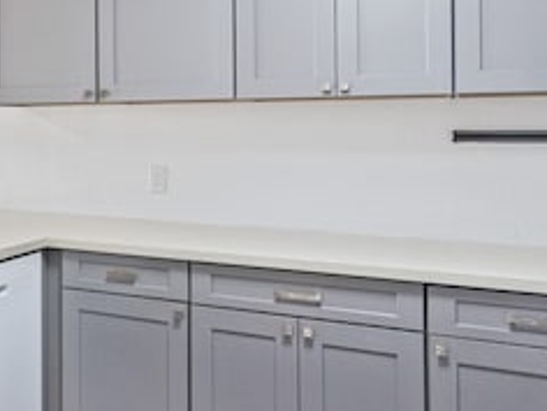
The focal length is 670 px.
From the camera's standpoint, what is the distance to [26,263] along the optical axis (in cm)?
233

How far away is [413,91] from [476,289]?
25.0 inches

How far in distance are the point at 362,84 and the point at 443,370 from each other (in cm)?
90

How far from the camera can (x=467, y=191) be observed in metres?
2.65

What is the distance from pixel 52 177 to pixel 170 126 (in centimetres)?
63

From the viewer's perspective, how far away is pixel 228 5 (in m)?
2.45

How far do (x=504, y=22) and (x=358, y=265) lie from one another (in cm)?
87

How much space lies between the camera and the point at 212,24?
8.12 feet

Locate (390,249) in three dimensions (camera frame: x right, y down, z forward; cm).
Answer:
(35, 13, 245)

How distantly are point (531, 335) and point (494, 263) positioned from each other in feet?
0.79

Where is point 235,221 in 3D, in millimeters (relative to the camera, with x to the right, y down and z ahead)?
(-173, 61, 2850)

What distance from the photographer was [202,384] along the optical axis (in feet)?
7.81

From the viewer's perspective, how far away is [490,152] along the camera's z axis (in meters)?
2.62

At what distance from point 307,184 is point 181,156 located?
0.52 m

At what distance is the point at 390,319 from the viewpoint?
221cm

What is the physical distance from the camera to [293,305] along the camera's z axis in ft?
7.47

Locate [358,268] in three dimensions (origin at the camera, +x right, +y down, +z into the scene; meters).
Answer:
(0.22, 0.18, 2.18)

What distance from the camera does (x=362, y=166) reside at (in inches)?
107
